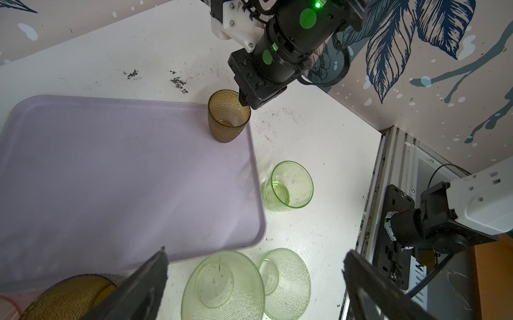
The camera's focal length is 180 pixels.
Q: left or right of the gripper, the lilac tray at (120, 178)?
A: left
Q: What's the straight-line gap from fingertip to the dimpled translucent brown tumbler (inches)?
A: 12.1 inches
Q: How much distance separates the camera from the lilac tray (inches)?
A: 11.4 inches
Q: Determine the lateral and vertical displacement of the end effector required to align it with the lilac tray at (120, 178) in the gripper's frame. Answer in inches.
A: left by 8.4 inches, down by 2.8 inches
